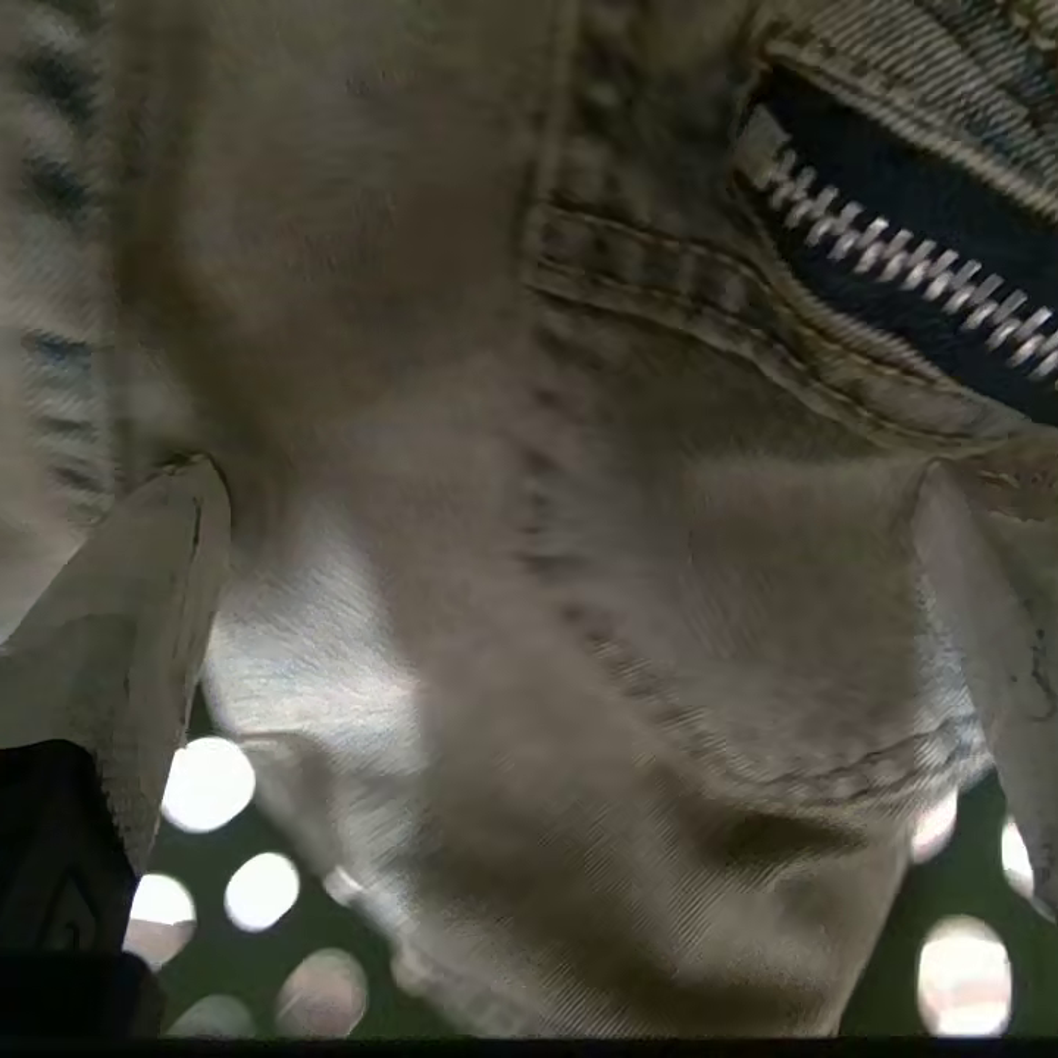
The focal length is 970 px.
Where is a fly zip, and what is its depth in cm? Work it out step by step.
Location: (1029, 313)
Endpoints: (962, 383), (1039, 218)
Span in the image = √((1039 − 962)² + (383 − 218)²) = 182 px
Real span ≈ 2.1 cm
Distance = focal length × real span ÷ span in the image = 970 × 2.1 ÷ 182 = 11.2 cm
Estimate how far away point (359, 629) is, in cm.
14.1
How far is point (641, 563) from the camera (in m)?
0.131
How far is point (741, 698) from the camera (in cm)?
13.3
